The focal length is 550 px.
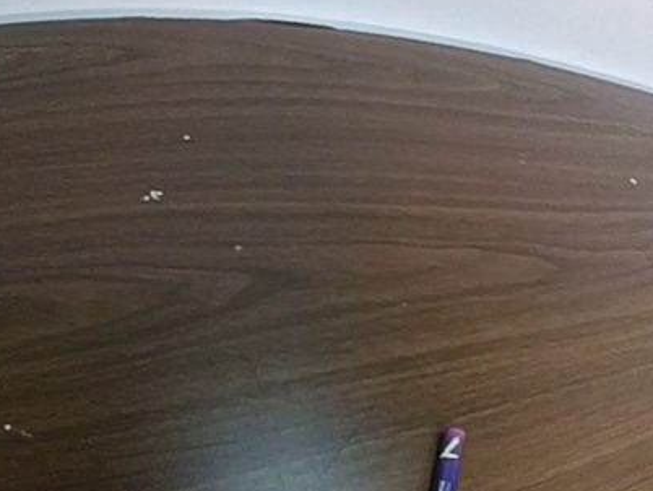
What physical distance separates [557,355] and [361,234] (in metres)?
0.140

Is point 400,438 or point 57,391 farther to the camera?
point 400,438

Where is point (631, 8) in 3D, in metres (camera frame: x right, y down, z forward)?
(0.336, -0.285, 0.524)

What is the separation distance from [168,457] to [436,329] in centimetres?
15.6

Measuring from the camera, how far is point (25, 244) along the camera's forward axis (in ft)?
0.824

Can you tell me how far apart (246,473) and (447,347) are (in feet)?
0.423

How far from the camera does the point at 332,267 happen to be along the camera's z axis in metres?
0.296

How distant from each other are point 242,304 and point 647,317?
0.290 m

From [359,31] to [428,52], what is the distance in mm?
63

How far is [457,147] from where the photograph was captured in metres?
0.389

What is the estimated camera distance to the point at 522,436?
0.870ft

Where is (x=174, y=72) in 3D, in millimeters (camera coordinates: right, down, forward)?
(-104, -117, 350)

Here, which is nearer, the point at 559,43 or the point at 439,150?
the point at 439,150

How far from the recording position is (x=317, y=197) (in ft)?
1.055

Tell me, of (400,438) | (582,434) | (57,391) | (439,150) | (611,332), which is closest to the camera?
(57,391)

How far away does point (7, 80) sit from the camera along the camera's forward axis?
309mm

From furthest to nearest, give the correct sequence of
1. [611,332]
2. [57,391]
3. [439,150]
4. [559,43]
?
[559,43] > [439,150] > [611,332] > [57,391]

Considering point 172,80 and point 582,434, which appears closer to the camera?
point 582,434

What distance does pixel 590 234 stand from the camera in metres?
0.383

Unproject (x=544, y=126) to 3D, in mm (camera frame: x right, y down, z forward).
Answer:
(190, -110, 452)

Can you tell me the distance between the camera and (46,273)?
0.806ft

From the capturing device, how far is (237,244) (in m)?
0.287

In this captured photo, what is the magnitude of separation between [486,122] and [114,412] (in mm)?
344
